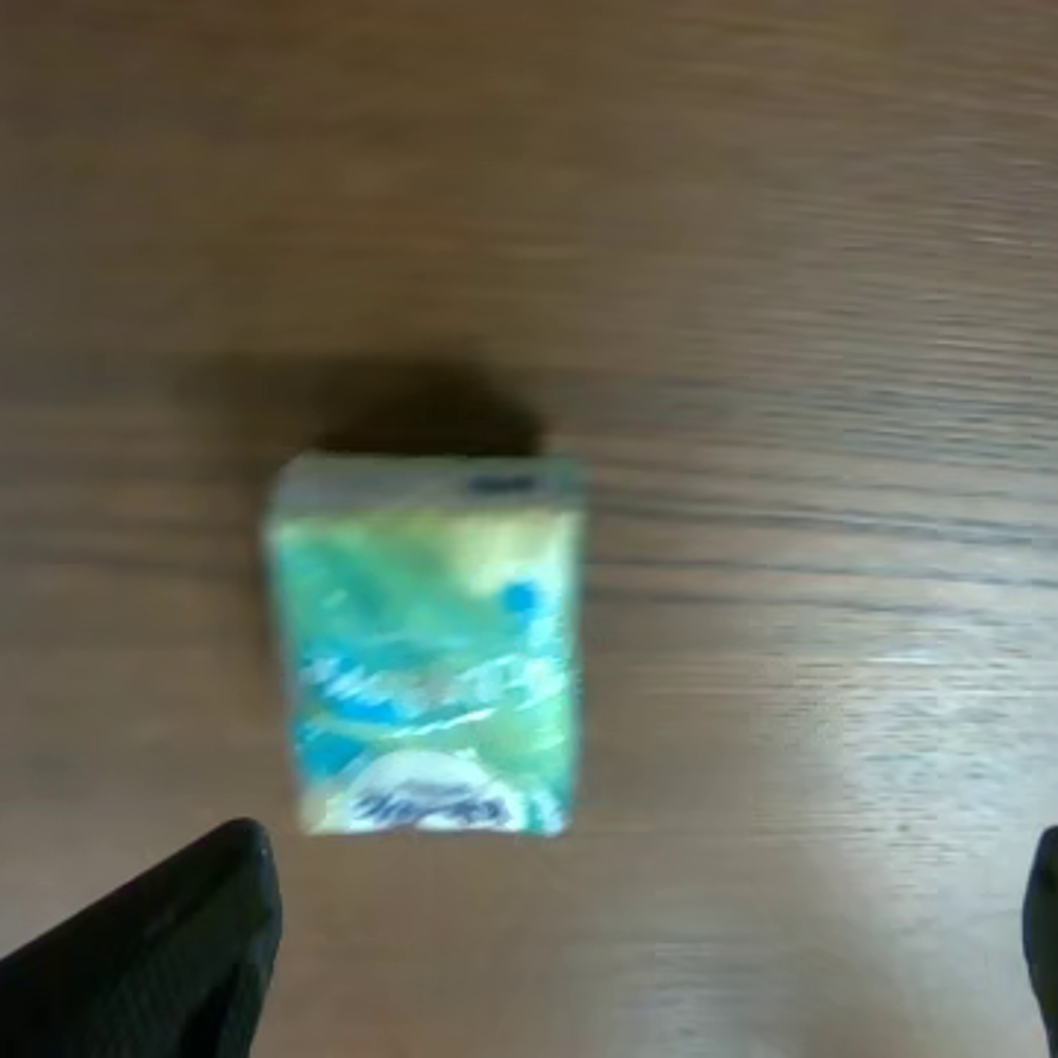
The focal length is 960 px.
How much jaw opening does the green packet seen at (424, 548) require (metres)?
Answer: 0.050 m
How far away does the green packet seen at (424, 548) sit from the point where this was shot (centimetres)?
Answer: 15.5 cm
